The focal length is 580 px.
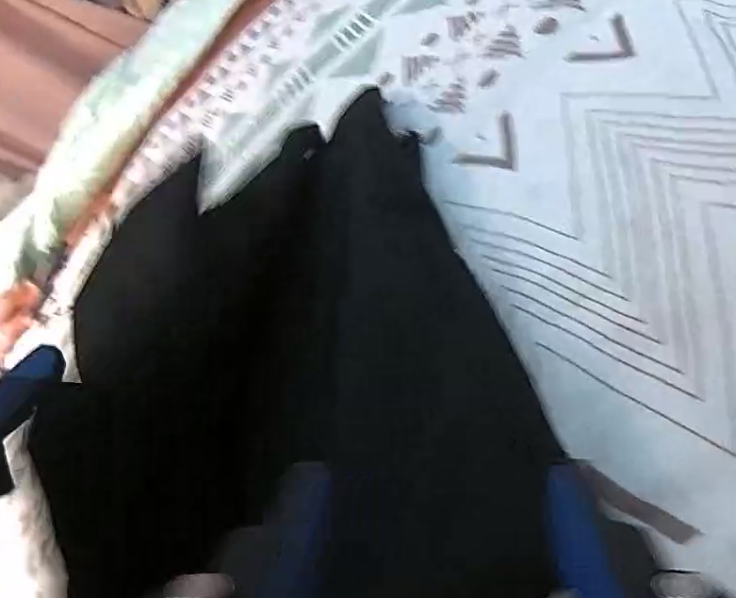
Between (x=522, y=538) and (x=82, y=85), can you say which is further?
(x=82, y=85)

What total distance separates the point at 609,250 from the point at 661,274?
0.079 feet

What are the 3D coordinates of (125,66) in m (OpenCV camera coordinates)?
(-0.649, -0.610, 1.364)

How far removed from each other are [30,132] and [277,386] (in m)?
1.774

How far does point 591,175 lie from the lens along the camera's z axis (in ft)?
0.683

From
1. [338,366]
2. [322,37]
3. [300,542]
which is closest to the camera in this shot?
[300,542]

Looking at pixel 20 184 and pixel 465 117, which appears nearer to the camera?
pixel 465 117

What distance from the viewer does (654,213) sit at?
0.179 metres

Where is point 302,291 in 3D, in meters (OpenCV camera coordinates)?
(-0.028, -0.003, 0.248)

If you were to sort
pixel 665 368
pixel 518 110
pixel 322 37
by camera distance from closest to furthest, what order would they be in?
pixel 665 368
pixel 518 110
pixel 322 37

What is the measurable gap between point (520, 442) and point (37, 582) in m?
0.515

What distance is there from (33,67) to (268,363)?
1.674m

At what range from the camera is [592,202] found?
0.203 metres

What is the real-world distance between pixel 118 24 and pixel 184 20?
1.312ft

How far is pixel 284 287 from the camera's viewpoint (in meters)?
0.253

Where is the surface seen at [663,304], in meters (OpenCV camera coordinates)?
(0.090, 0.001, 0.162)

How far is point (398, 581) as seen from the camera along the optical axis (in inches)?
6.51

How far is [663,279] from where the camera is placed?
16.6 centimetres

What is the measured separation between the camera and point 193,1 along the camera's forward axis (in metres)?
1.194

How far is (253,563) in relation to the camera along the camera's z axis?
0.082m

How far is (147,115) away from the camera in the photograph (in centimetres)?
105.1

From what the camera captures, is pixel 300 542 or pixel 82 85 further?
pixel 82 85

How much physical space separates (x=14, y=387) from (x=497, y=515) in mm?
206
